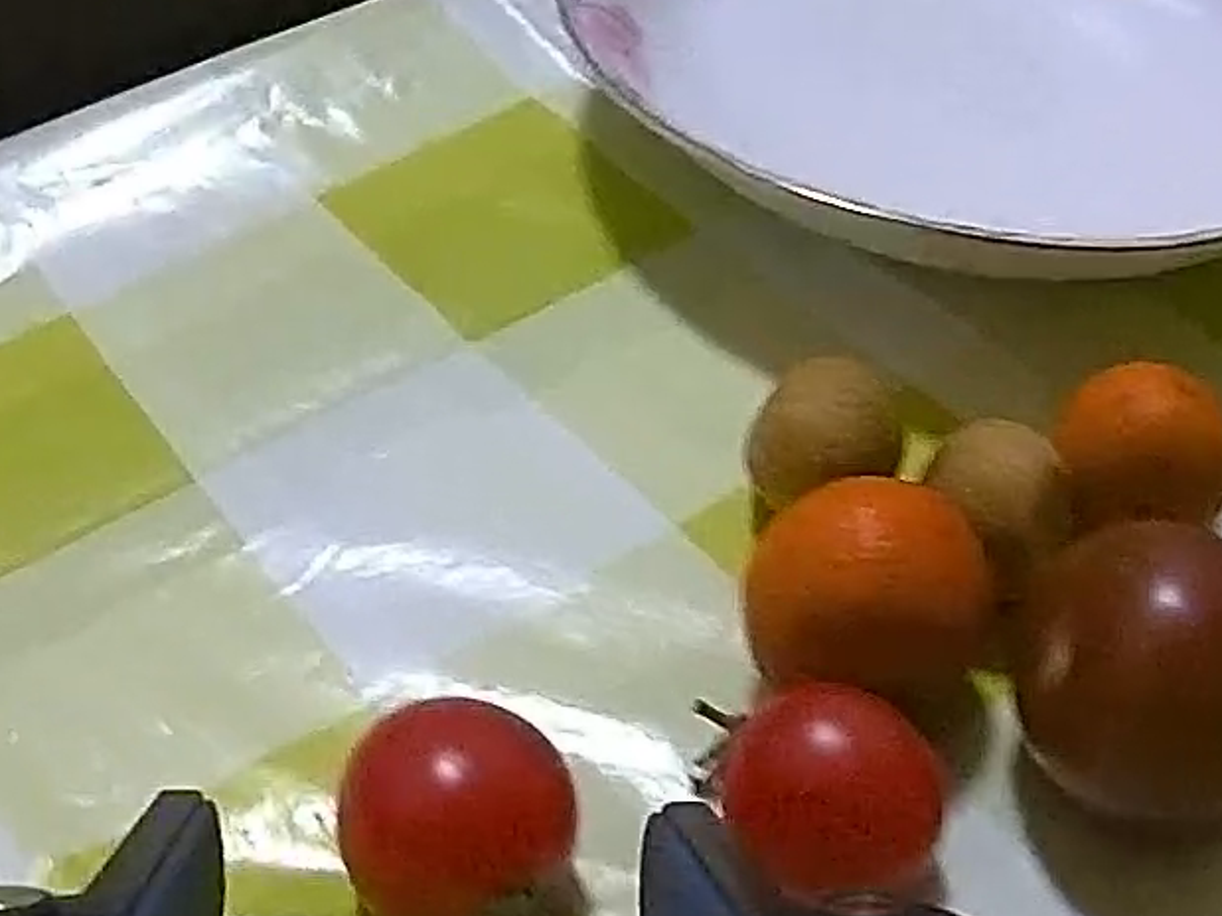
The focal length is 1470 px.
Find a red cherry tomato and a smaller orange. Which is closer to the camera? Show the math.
Red cherry tomato: at (457, 796), depth: about 16.8 cm
Smaller orange: at (1147, 441), depth: about 19.9 cm
Depths: 16.8 < 19.9
Closer to the camera: red cherry tomato
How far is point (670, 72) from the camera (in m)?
0.297
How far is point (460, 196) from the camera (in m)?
0.294
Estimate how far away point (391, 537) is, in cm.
23.2
